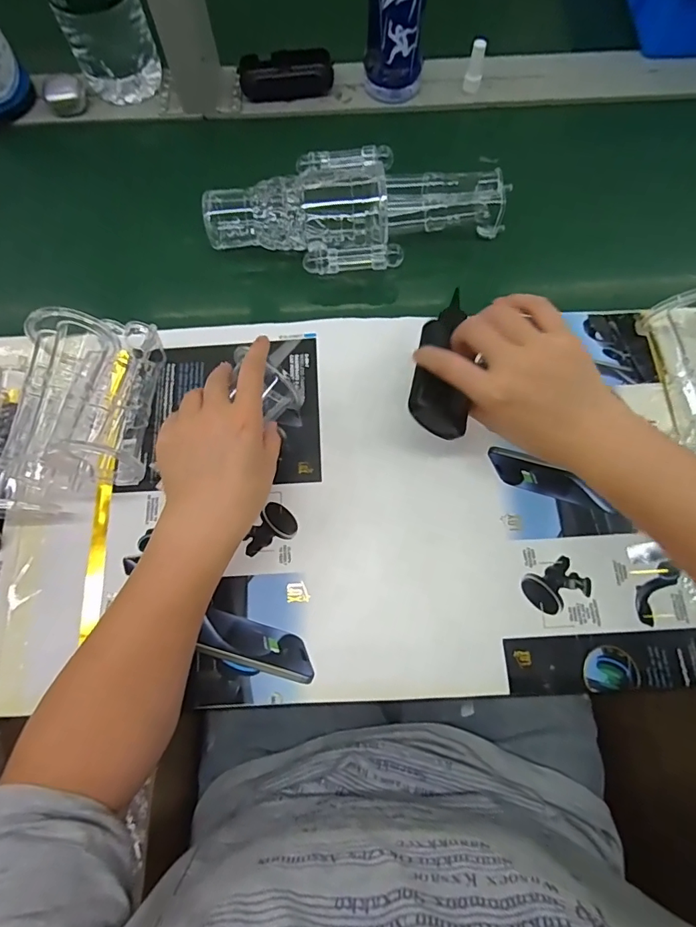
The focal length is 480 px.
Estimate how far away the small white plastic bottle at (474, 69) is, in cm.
56.2
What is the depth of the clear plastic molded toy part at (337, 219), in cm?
47.9
